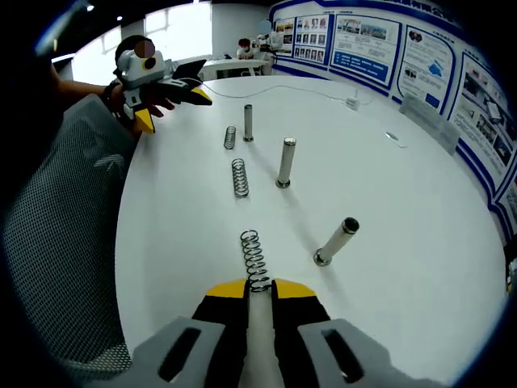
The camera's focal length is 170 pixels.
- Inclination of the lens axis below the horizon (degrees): 48 degrees
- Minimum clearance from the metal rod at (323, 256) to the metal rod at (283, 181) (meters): 0.080 m
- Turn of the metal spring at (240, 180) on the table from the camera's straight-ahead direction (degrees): 12 degrees
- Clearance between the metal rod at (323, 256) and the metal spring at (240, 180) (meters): 0.091 m
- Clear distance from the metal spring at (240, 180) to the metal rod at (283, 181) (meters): 0.033 m
